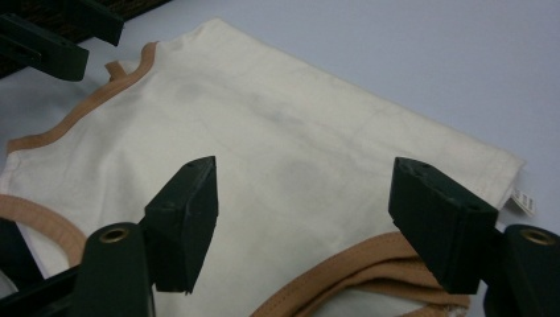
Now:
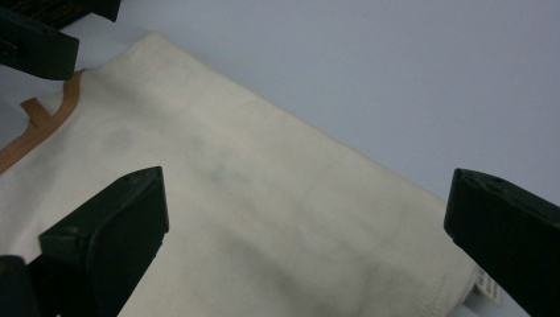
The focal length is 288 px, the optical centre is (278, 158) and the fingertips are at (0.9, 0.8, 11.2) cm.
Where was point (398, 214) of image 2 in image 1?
[438, 148]
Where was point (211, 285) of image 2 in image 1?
[274, 194]
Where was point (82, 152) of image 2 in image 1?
[157, 99]
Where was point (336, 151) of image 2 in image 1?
[379, 104]
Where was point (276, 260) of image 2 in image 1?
[333, 174]
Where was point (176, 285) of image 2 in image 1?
[242, 194]
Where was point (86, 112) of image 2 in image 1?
[160, 72]
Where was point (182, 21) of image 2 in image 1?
[241, 11]
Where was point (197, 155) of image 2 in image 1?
[257, 104]
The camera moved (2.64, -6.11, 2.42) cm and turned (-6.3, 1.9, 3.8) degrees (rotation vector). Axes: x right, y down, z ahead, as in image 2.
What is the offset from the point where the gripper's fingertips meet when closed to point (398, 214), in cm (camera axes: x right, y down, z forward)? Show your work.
Match in image 1: (438, 148)
Lens distortion: small
With the camera's turn undone = (438, 148) rotated by (6.3, -1.9, -3.8) degrees = (425, 106)
Shift in y = 106 - 214 = -108 px
Pixels from centre = 106 - 158 = -52 px
Depth = (focal length * move down - pixels from centre * move ahead) / shift = (288 * (-6.11) - (-52) * 2.42) / (-108) = (-1759.68 - (-125.84)) / (-108) = -1633.84 / (-108) = 15.1 cm
Right of the camera = (x - centre x) * depth / focal length = (398 - 278) * 15.1 / 288 = 6.3 cm
Down from the camera = (y - centre y) * depth / focal length = (214 - 158) * 15.1 / 288 = 2.9 cm
From the fingertips = (right, down, depth) - fingertips = (6.3, 2.9, 15.1) - (0.9, 0.8, 11.2) = (5.4, 2.1, 3.9) cm
Between the fingers? no
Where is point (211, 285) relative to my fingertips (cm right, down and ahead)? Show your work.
Match in image 1: (274, 194)
Lens distortion: small
With the camera's turn undone = (274, 194) rotated by (6.3, -1.9, -3.8) degrees = (266, 163)
Shift in y = 163 - 285 = -122 px
Pixels from centre = 163 - 158 = 5 px
Depth = (focal length * move down - pixels from centre * move ahead) / shift = (288 * (-6.11) - 5 * 2.42) / (-122) = (-1759.68 - 12.1) / (-122) = -1771.78 / (-122) = 14.5 cm
Right of the camera = (x - centre x) * depth / focal length = (211 - 278) * 14.5 / 288 = -3.4 cm
Down from the camera = (y - centre y) * depth / focal length = (285 - 158) * 14.5 / 288 = 6.4 cm
From the fingertips = (right, down, depth) - fingertips = (-3.4, 6.4, 14.5) - (0.9, 0.8, 11.2) = (-4.3, 5.6, 3.3) cm
Between the fingers? no
